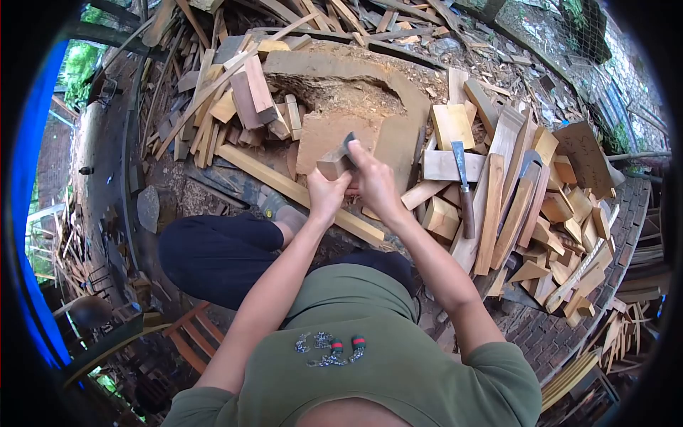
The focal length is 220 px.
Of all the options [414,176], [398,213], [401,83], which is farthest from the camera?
[414,176]

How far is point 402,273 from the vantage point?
1.552ft

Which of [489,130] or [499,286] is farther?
[499,286]

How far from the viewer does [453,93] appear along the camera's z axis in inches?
21.87

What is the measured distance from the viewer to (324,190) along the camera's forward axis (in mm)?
375

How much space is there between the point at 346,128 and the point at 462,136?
34.9cm

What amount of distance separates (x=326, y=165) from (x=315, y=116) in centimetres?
17.6

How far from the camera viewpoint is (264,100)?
1.496 feet

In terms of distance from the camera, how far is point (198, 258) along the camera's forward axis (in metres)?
0.287

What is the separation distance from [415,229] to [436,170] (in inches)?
10.05

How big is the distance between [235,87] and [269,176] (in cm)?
28.2

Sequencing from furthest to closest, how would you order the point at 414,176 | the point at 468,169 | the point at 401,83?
the point at 414,176, the point at 468,169, the point at 401,83

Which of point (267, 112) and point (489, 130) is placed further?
point (489, 130)

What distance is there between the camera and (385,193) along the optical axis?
13.72 inches

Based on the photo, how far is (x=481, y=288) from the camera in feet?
1.960

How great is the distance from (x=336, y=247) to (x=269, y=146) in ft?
2.691

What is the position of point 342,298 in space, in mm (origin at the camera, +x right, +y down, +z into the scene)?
(-3, 144, 352)

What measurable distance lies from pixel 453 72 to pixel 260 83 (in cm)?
60.1

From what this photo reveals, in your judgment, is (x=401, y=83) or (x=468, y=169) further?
(x=468, y=169)

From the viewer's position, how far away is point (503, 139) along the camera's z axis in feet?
1.573

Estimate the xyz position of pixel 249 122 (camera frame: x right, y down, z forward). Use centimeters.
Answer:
(-24.1, -23.5, 48.9)

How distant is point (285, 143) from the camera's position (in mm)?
644

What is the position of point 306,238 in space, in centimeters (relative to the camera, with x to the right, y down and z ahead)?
(-6.0, 4.0, 35.0)
